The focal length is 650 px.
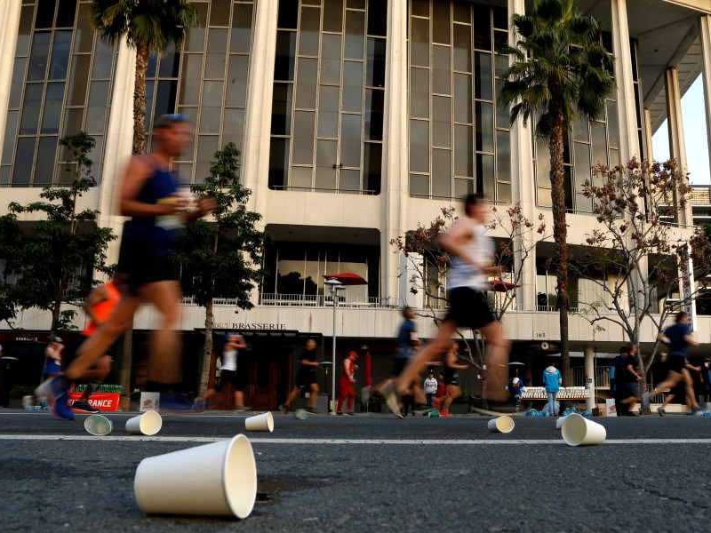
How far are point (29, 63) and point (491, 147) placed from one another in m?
25.6

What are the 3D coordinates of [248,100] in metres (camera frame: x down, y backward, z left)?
(-8.20, -32.06, 5.30)

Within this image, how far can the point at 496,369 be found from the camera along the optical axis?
5727 millimetres

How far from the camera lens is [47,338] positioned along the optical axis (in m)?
29.1

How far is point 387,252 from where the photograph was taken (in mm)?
31131

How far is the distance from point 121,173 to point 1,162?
111 feet

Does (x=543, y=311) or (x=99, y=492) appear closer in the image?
(x=99, y=492)

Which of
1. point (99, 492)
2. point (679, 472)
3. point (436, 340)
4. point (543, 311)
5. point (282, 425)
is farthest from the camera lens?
point (543, 311)

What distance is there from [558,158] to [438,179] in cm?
958

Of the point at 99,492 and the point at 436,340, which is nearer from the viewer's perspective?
the point at 99,492

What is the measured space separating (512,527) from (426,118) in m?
33.8

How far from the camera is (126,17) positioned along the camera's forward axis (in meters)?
22.4

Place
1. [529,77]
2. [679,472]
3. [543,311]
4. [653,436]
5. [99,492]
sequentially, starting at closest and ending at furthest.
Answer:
[99,492], [679,472], [653,436], [529,77], [543,311]

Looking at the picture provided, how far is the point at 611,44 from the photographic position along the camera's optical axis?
3995 centimetres

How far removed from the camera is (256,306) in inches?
1163

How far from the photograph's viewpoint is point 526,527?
254cm

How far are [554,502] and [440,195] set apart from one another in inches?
1243

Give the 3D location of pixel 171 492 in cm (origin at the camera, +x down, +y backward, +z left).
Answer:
(86, -247, 70)

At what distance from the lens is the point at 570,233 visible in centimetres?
3392

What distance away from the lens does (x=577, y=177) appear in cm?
3725

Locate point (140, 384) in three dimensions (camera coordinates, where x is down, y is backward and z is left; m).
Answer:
(5.45, -29.91, 9.93)

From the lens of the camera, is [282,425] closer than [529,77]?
Yes

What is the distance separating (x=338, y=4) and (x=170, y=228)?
35233mm
